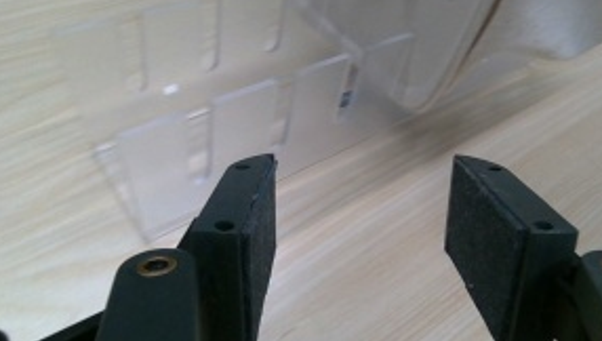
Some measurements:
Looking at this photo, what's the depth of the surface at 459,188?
Roughly 10.5 centimeters.
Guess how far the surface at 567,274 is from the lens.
Roughly 7.5 centimeters.
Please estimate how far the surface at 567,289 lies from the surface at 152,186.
That's roughly 15.2 centimeters.
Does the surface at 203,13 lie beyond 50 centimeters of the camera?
No
